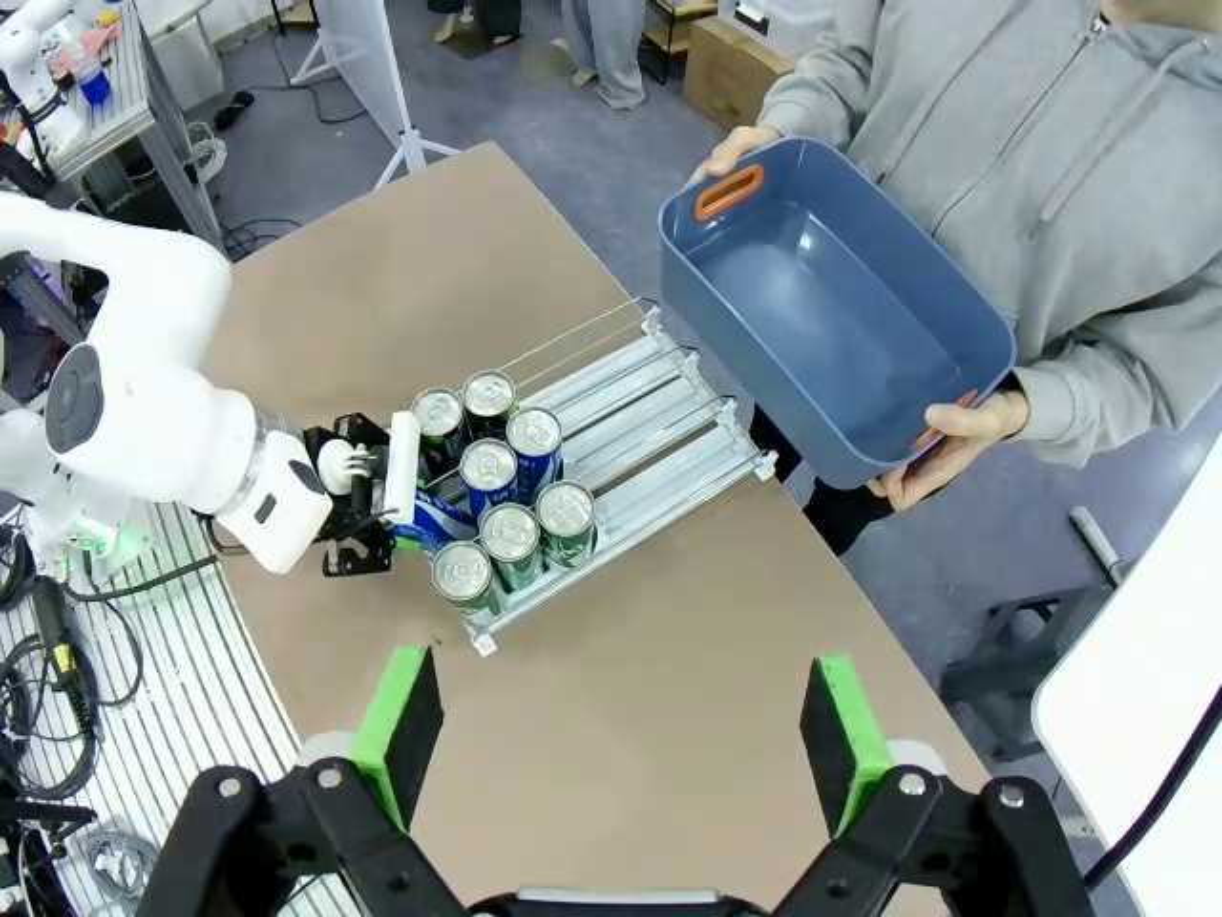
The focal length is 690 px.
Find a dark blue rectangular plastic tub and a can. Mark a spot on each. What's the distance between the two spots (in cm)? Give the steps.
Dark blue rectangular plastic tub: pixel (821, 295), depth: about 62.3 cm
Can: pixel (566, 505), depth: about 59.5 cm
Difference in the image plane: about 31.3 cm
Depth difference = 62.3 - 59.5 = 2.8 cm
Distance = sqrt(difference in the image plane^2 + depth difference^2) = sqrt(31.3^2 + 2.8^2) = 31.4 cm
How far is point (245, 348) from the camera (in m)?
0.806
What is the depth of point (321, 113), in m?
2.177
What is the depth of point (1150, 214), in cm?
37.7
